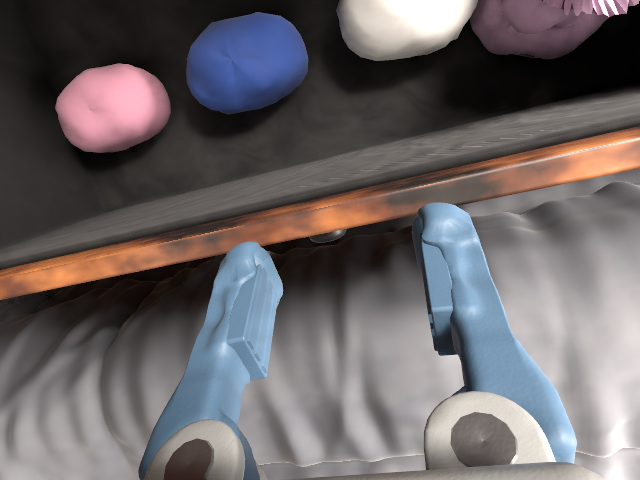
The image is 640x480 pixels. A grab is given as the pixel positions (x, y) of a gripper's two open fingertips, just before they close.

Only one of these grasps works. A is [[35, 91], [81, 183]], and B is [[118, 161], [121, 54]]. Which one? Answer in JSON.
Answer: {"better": "B", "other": "misses"}

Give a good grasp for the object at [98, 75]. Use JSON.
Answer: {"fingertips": [[89, 59], [139, 156]]}

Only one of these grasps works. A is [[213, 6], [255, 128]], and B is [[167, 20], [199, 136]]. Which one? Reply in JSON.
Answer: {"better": "A", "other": "slips"}

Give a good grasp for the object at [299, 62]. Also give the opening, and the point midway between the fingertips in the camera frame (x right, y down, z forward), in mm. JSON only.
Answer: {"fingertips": [[234, 2], [260, 124]], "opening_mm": 86, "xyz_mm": [-55, -132, 290]}

